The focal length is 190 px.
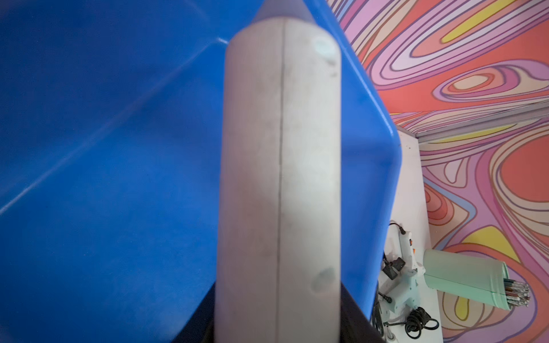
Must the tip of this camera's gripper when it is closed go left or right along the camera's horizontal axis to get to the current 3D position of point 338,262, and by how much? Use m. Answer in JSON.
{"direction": "right", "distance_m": 0.022}

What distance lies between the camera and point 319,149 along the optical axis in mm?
65

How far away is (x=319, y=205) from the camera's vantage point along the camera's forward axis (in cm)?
6.5

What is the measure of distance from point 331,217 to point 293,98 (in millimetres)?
40

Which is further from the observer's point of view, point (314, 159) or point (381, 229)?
point (381, 229)

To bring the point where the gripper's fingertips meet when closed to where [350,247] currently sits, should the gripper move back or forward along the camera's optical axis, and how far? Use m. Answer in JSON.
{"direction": "forward", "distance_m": 0.125}

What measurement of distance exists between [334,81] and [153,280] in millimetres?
220

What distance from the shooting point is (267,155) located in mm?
62

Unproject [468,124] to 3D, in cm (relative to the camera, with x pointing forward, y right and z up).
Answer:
(61.9, 62.2, 13.4)

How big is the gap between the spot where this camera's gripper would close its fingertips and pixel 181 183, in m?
0.156

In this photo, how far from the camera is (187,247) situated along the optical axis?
0.202 meters

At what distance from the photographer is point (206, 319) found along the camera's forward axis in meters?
0.071

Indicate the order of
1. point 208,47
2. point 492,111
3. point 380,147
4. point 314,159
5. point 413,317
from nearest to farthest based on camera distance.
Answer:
point 314,159 < point 208,47 < point 380,147 < point 413,317 < point 492,111

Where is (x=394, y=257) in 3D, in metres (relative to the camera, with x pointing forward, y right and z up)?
(0.480, 0.297, -0.210)

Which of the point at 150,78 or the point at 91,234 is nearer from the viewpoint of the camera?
the point at 91,234

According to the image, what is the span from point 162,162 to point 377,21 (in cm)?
34.5

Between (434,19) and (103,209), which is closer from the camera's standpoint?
(103,209)

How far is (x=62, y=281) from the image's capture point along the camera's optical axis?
0.152 m

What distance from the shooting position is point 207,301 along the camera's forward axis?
0.263ft

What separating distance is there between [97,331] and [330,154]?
0.230 m

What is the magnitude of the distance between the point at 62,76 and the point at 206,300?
210 millimetres

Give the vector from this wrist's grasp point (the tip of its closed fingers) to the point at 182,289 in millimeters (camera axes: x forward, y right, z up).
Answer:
(101, -95, -65)

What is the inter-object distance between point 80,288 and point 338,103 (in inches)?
9.14

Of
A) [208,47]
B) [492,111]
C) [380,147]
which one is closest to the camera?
[208,47]

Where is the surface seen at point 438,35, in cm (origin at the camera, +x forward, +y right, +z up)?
(31.1, 26.5, 20.3)

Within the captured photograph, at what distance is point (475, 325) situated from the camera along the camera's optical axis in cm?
57.3

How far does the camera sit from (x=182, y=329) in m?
0.062
